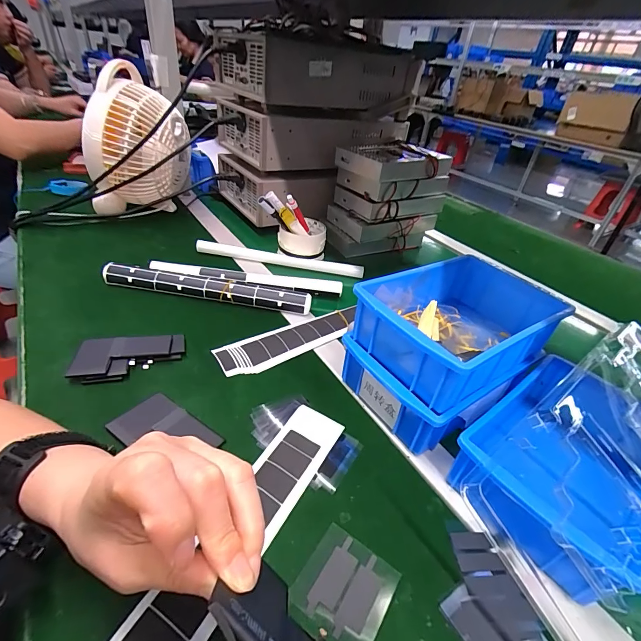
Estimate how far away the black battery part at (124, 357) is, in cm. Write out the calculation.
Edges: (71, 361), (184, 355)
Real span ≈ 12.7 cm
Span in the image = √((184 − 71)² + (361 − 355)²) = 113 px
Focal length ≈ 360 px
Distance from the camera = focal length × real span / span in the image = 360 × 12.7 / 113 = 40.5 cm
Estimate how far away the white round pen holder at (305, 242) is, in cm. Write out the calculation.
Edges: (277, 238), (326, 238)
Real span ≈ 9.0 cm
Span in the image = 326 − 277 = 49 px
Distance from the camera = focal length × real span / span in the image = 360 × 9.0 / 49 = 66.1 cm
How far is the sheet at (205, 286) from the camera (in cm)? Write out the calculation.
Edges: (101, 272), (310, 304)
Real span ≈ 30.4 cm
Span in the image = √((310 − 101)² + (304 − 272)²) = 211 px
Distance from the camera = focal length × real span / span in the image = 360 × 30.4 / 211 = 51.9 cm
